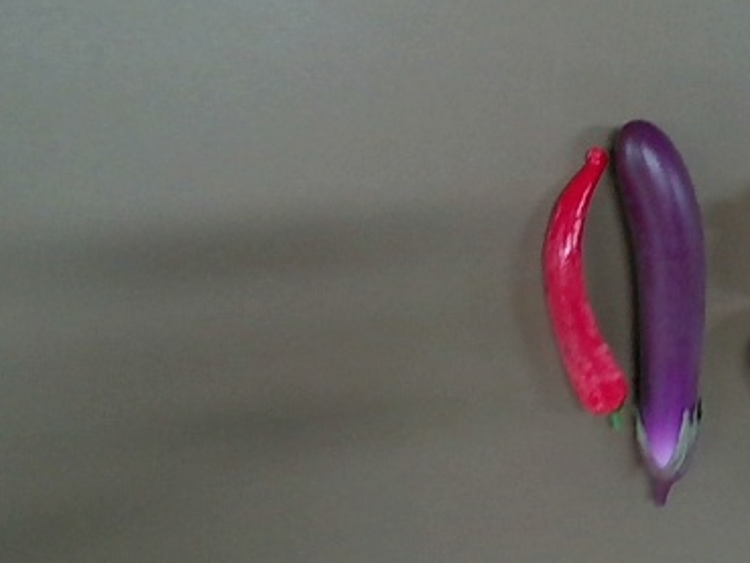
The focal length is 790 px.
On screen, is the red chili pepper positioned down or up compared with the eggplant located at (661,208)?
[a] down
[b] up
[a] down
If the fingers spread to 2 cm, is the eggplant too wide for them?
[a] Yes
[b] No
[a] Yes
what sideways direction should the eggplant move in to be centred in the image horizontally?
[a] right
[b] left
[b] left
